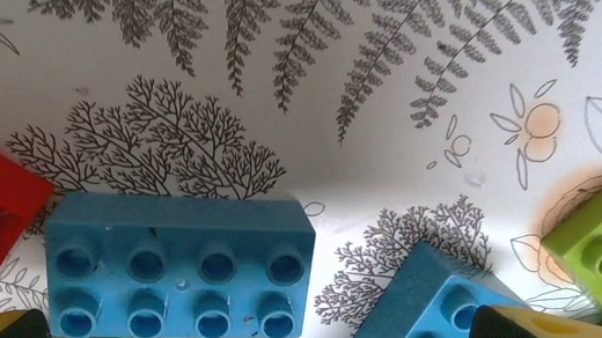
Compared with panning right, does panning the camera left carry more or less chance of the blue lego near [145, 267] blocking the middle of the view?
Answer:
more
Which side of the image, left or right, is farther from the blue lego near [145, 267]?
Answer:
right
